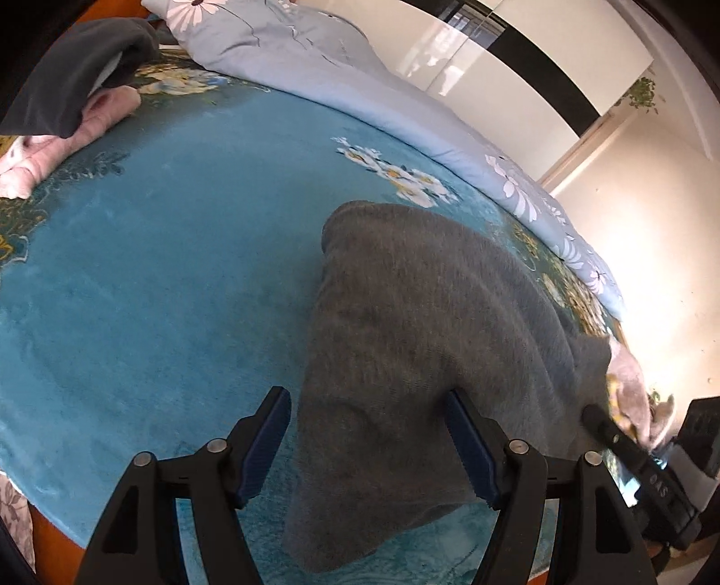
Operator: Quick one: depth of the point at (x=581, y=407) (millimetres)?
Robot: ~169mm
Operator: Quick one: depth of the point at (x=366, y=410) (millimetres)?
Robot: ~104mm
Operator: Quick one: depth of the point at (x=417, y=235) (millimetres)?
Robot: ~144mm
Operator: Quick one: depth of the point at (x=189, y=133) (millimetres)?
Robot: ~228mm
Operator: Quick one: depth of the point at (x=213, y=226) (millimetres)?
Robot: ~184mm
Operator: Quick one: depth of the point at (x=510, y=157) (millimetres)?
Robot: ~1495mm
